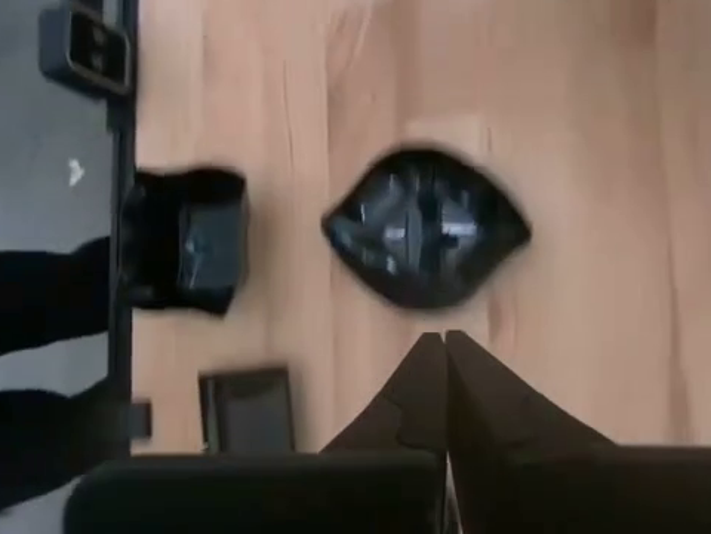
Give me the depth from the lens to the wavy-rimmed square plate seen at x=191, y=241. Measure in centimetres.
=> Somewhere near 30.2 cm.
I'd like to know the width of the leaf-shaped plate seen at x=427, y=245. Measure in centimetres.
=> The leaf-shaped plate seen at x=427, y=245: about 8.3 cm.
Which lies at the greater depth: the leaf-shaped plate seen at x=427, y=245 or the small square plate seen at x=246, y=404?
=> It would be the small square plate.
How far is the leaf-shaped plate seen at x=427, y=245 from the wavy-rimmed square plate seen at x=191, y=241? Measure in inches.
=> About 6.2 in apart.
